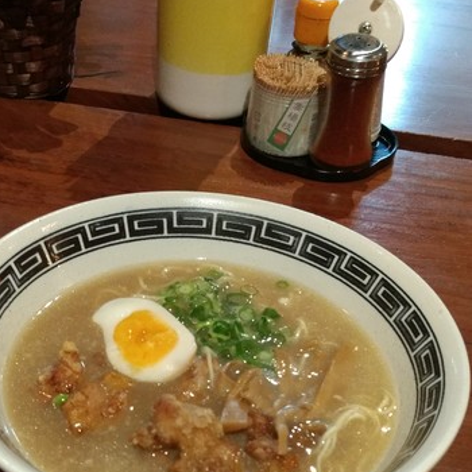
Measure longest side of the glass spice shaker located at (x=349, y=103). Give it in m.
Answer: 0.083 meters
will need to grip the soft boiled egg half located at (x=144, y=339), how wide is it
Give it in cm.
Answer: 3.8 centimeters
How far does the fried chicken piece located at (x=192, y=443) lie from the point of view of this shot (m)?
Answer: 0.426 meters
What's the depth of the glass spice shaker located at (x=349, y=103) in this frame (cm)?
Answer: 58.8 centimeters
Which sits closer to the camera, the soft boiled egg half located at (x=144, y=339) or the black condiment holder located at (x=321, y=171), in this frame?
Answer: the soft boiled egg half
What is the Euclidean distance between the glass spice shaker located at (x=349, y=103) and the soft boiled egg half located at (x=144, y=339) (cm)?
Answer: 21.4 centimeters
